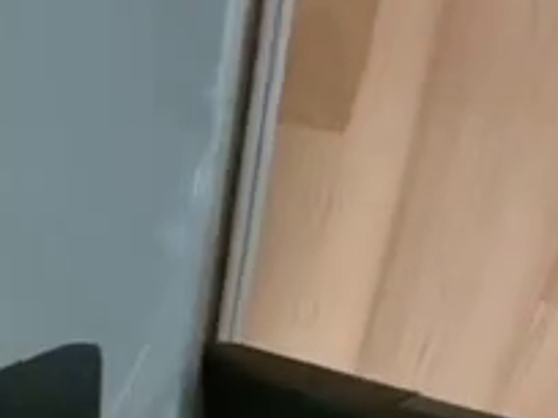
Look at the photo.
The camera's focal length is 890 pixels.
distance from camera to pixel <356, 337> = 7.6 inches
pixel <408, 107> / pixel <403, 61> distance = 0.4 inches
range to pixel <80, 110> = 7.4 inches
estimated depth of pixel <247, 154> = 7.3 inches
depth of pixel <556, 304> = 7.4 inches
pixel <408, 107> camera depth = 7.0 inches
